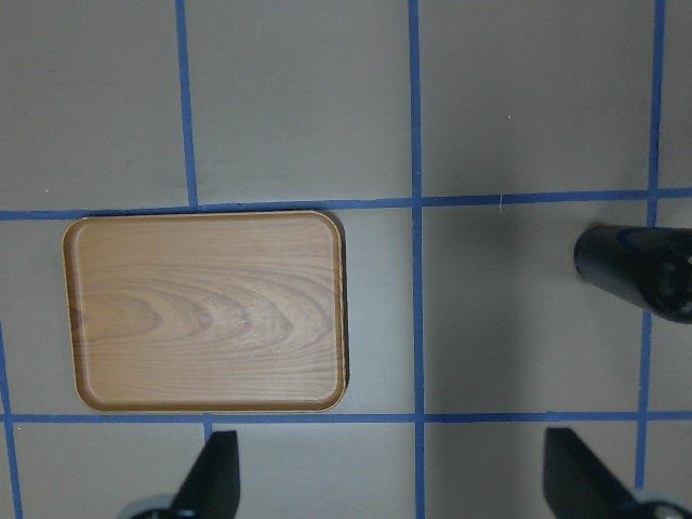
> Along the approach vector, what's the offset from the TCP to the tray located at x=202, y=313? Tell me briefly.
About 39.4 cm.
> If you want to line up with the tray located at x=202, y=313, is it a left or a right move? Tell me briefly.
From what I can see, left.
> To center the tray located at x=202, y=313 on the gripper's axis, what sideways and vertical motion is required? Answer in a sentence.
The gripper should go 17.5 cm left and 4.2 cm down.
